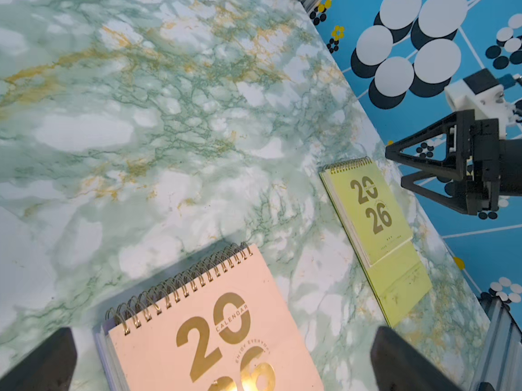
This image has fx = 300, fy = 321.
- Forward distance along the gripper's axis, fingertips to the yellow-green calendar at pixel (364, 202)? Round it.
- 13 in
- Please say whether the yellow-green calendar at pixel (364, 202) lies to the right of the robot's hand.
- Yes
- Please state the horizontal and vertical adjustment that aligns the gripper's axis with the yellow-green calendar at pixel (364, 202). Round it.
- 9 in right; 6 in down
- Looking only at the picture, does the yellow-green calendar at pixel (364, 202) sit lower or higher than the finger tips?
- Higher
